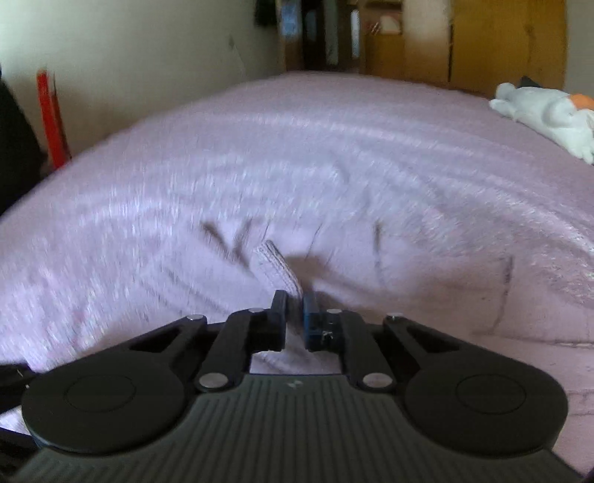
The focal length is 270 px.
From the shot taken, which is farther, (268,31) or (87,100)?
(268,31)

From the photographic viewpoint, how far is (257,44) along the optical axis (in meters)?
2.318

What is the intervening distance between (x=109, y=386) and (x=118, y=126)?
6.095 ft

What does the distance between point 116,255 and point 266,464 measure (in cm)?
29.8

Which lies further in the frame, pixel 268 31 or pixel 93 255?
pixel 268 31

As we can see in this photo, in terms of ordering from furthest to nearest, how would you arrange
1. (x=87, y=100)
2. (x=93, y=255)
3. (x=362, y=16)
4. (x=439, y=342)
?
1. (x=362, y=16)
2. (x=87, y=100)
3. (x=93, y=255)
4. (x=439, y=342)

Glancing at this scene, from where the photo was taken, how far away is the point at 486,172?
14.45 inches

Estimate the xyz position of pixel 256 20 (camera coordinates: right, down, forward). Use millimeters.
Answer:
(-400, -2190, 2176)

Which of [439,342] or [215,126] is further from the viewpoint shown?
[215,126]

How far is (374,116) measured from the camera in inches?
22.72

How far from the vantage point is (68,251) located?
26.6cm

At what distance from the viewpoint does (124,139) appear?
1.963ft

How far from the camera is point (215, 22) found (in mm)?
1775

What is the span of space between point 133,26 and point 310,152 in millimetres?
1801

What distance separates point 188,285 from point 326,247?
0.127 m

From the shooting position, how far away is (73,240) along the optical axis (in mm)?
283

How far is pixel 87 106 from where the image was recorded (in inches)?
45.05

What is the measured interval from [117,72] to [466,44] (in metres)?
2.719

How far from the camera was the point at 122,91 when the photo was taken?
52.10 inches

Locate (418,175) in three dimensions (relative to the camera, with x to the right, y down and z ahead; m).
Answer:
(0.172, -0.084, 0.353)

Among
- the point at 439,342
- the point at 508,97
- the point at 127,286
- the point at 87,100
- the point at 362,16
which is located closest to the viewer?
the point at 439,342

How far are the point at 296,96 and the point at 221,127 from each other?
1.107ft

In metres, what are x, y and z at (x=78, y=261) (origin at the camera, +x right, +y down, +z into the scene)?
(-0.259, 0.030, 0.254)
